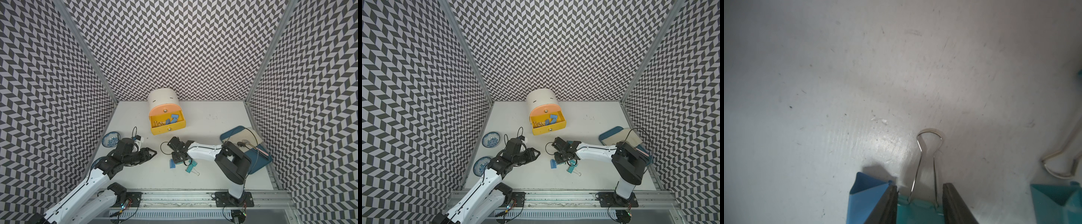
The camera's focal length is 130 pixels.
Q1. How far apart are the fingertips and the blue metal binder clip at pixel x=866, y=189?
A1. 35 mm

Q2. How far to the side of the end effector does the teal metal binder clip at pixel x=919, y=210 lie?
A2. right by 4 mm

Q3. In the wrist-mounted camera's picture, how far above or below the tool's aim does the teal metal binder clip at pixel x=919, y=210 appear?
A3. down by 15 mm

